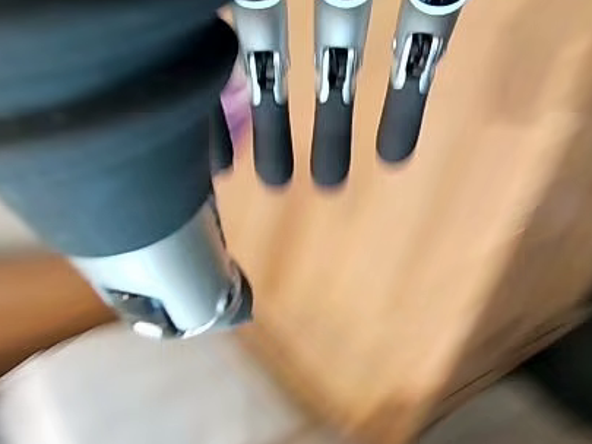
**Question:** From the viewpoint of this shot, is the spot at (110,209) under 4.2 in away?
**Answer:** yes

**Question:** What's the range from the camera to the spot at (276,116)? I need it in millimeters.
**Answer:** approx. 140 mm

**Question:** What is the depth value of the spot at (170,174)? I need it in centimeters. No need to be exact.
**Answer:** approx. 7 cm

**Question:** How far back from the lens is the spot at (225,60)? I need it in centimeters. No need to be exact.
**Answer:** approx. 6 cm

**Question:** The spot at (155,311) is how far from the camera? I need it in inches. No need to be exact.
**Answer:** approx. 4 in

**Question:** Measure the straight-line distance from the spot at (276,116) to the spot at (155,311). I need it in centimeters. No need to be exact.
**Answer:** approx. 7 cm

